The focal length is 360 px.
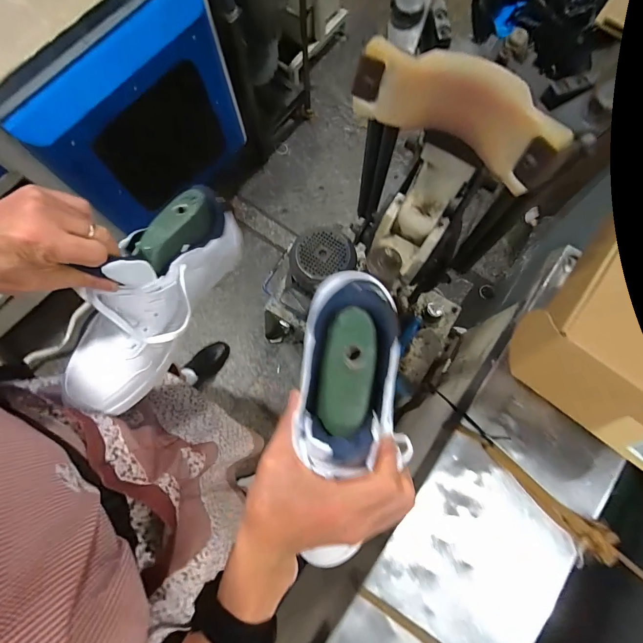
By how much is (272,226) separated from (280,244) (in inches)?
2.66

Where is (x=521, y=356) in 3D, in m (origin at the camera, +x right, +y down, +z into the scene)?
(0.244, 0.043, 0.445)

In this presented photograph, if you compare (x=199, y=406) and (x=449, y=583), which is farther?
(x=199, y=406)

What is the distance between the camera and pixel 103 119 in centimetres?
75.6

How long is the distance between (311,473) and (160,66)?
89.1 cm

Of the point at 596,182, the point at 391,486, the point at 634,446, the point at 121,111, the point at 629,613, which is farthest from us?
the point at 596,182

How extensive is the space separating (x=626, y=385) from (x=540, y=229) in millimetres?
1113

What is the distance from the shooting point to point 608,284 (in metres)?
0.506

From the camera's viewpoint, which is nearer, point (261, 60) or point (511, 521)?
point (511, 521)

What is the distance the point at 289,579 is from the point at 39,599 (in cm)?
16.8

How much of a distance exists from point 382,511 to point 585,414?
31.4 centimetres

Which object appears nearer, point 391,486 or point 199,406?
point 391,486

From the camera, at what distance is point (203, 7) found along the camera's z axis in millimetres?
794

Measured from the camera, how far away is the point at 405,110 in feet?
1.184

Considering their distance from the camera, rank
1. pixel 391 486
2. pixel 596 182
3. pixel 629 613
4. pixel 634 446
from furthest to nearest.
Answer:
pixel 596 182, pixel 629 613, pixel 634 446, pixel 391 486

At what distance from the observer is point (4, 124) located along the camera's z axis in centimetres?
66.8

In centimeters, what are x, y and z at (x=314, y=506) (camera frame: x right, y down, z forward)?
(-0.5, 13.6, 26.8)

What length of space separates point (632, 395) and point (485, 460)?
228mm

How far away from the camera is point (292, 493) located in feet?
0.921

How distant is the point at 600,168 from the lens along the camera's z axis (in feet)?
3.756

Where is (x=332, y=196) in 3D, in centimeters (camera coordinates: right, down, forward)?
(4.5, -49.2, 143.1)

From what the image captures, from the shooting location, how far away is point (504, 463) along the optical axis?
55.1 centimetres

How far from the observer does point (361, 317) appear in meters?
0.263
